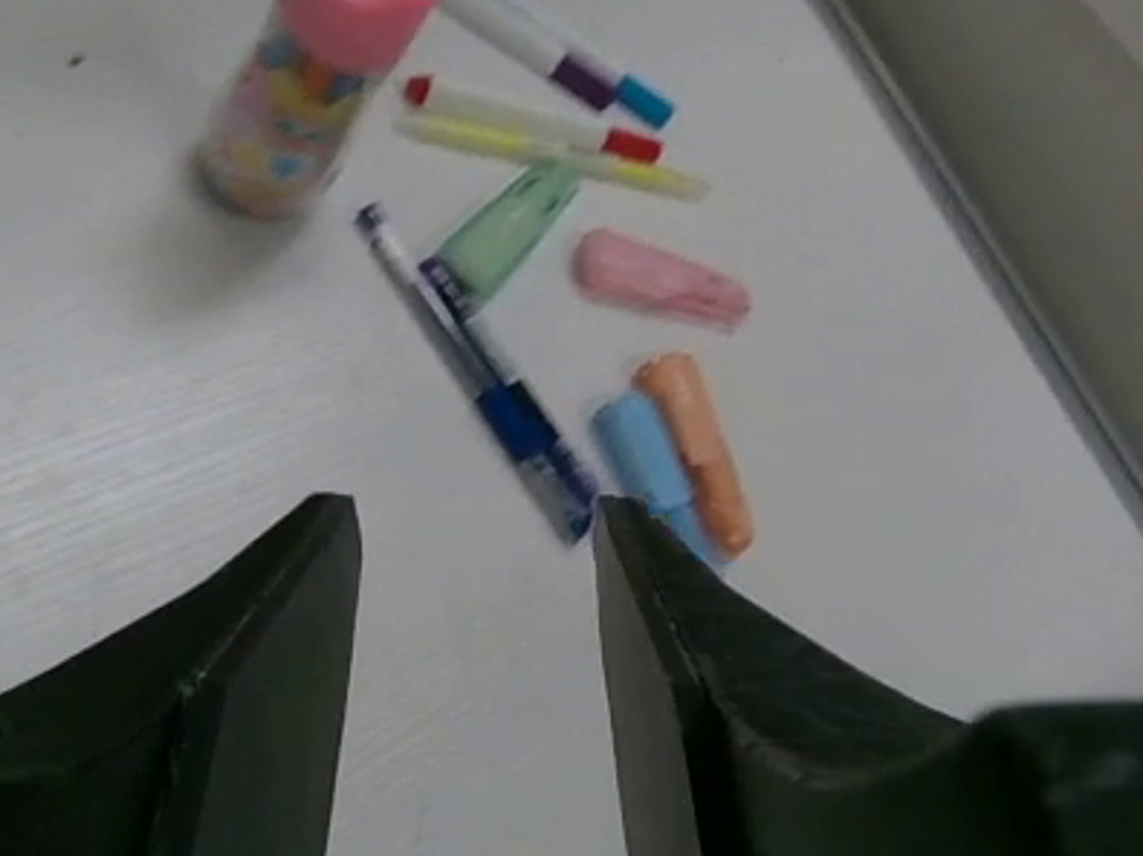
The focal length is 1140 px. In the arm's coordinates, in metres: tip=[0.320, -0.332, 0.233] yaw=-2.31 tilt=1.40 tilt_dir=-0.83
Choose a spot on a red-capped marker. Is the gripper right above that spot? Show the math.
Red-capped marker: at (423, 93)
Going straight down, the gripper lands at: (144, 773)
Offset right in the picture ≈ 0.069 m
Offset up in the picture ≈ 0.271 m
Picture right, in the arm's axes = (cos(yaw), sin(yaw)) = (cos(-2.31), sin(-2.31)) = (-0.674, -0.739)
Picture up, in the arm's axes = (-sin(yaw), cos(yaw)) = (0.739, -0.674)
Move = offset right · picture right + offset up · picture up = 0.069 · (-0.674, -0.739) + 0.271 · (0.739, -0.674) = (0.154, -0.234) m
Target = tip + move = (0.320, -0.332) + (0.154, -0.234) = (0.474, -0.566) m
Length of the move = √(0.154² + (-0.234)²) = 0.280 m
Lined up (within 0.02 m)? 0.280 ≥ 0.02, so no
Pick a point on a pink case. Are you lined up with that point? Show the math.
Pink case: at (629, 273)
Going straight down, the gripper lands at: (144, 773)
Offset right in the picture ≈ 0.164 m
Offset up in the picture ≈ 0.212 m
Picture right, in the arm's axes = (cos(yaw), sin(yaw)) = (cos(-2.31), sin(-2.31)) = (-0.674, -0.739)
Picture up, in the arm's axes = (-sin(yaw), cos(yaw)) = (0.739, -0.674)
Move = offset right · picture right + offset up · picture up = 0.164 · (-0.674, -0.739) + 0.212 · (0.739, -0.674) = (0.046, -0.264) m
Target = tip + move = (0.320, -0.332) + (0.046, -0.264) = (0.366, -0.596) m
Length of the move = √(0.046² + (-0.264)²) = 0.268 m
Lined up (within 0.02 m)? 0.268 ≥ 0.02, so no
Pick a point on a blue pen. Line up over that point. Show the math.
Blue pen: at (557, 478)
Going straight down, the gripper lands at: (144, 773)
Offset right in the picture ≈ 0.131 m
Offset up in the picture ≈ 0.114 m
Picture right, in the arm's axes = (cos(yaw), sin(yaw)) = (cos(-2.31), sin(-2.31)) = (-0.674, -0.739)
Picture up, in the arm's axes = (-sin(yaw), cos(yaw)) = (0.739, -0.674)
Move = offset right · picture right + offset up · picture up = 0.131 · (-0.674, -0.739) + 0.114 · (0.739, -0.674) = (-0.004, -0.174) m
Target = tip + move = (0.320, -0.332) + (-0.004, -0.174) = (0.316, -0.506) m
Length of the move = √((-0.004)² + (-0.174)²) = 0.174 m
Lined up already (within 0.02 m)? 0.174 ≥ 0.02, so no
